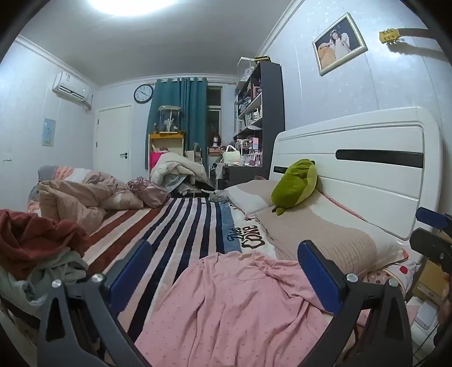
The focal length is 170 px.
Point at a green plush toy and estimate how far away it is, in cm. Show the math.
Location: (296, 183)
Edges: (283, 173), (305, 200)
Size in pixels = √((305 - 283)² + (200 - 173)²) = 35 px
Physical size ≈ 18.2 cm
Depth = focal length × physical size / size in pixels = 170 × 18.2 / 35 = 88.4 cm
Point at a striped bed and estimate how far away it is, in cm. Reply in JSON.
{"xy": [175, 225], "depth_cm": 87.6}
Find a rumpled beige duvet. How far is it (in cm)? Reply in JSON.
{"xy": [82, 198], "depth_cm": 65.9}
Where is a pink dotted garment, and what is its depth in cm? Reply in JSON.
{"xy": [240, 299], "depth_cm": 35.5}
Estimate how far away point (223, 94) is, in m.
3.003
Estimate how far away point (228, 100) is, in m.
3.028
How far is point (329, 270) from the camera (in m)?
0.072
